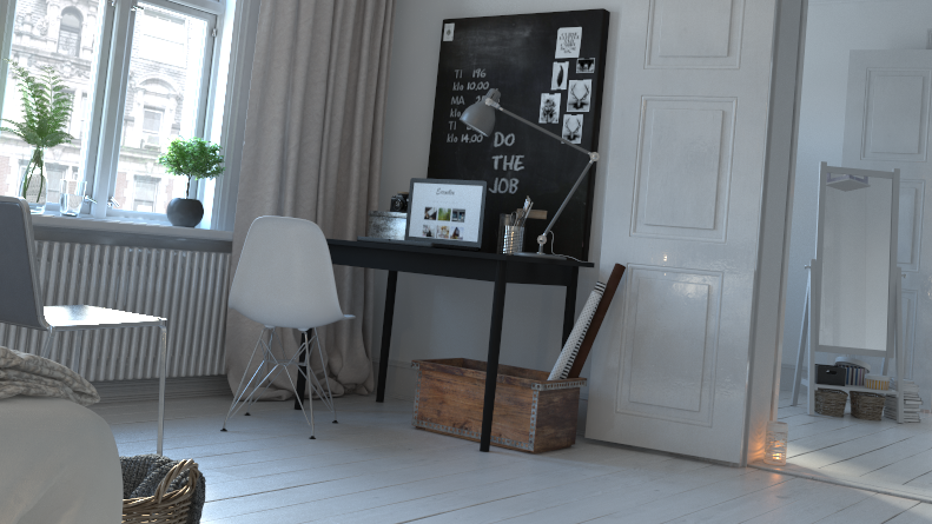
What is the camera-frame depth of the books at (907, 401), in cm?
618.5
